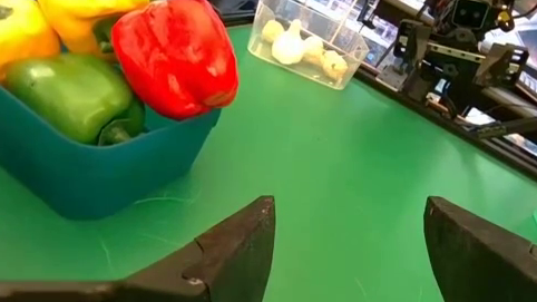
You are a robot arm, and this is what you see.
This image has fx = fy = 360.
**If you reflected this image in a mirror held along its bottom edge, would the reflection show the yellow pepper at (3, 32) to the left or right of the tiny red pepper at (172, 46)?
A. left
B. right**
A

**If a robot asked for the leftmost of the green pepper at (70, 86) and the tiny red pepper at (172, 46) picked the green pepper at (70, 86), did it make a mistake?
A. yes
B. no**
B

